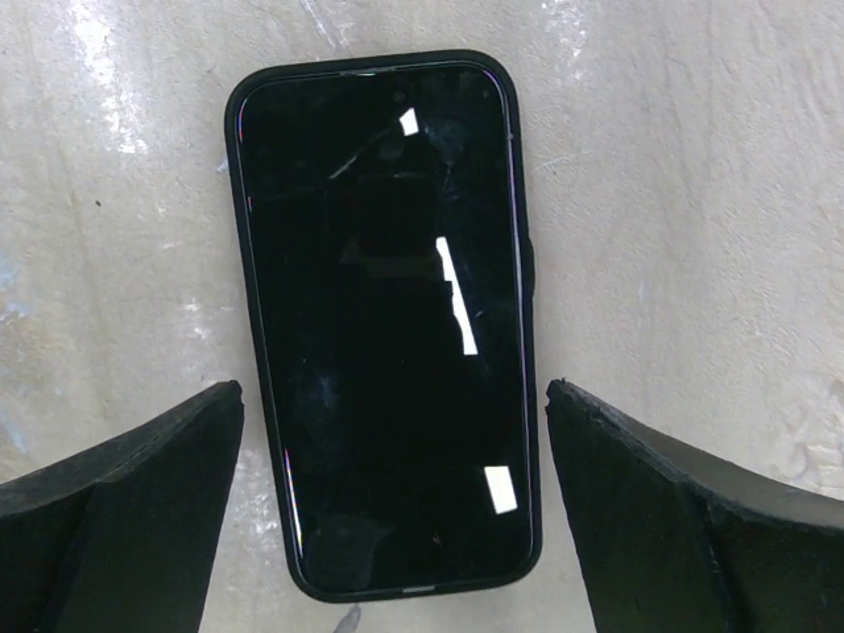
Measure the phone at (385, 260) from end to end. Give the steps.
True size: about 15.0 cm
Edge pixels: (365, 59), (419, 593)
Size in the image = sqrt((419 - 365)^2 + (593 - 59)^2) = 537 px
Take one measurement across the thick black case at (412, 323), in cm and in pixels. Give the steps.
True size: about 7.7 cm
Edge pixels: (253, 341), (532, 311)
Size in the image = sqrt((532 - 253)^2 + (341 - 311)^2) = 281 px
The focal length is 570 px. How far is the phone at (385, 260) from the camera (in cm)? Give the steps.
Distance = focal length * true size / size in the image = 570 * 15.0 / 537 = 15.9 cm
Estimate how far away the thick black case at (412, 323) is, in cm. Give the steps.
Distance = focal length * true size / size in the image = 570 * 7.7 / 281 = 15.6 cm
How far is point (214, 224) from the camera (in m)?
0.159
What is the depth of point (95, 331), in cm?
16.2
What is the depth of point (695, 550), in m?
0.073
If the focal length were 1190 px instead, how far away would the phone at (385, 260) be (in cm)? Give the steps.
Distance = focal length * true size / size in the image = 1190 * 15.0 / 537 = 33.2 cm
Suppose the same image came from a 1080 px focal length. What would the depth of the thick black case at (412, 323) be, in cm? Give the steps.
Distance = focal length * true size / size in the image = 1080 * 7.7 / 281 = 29.6 cm
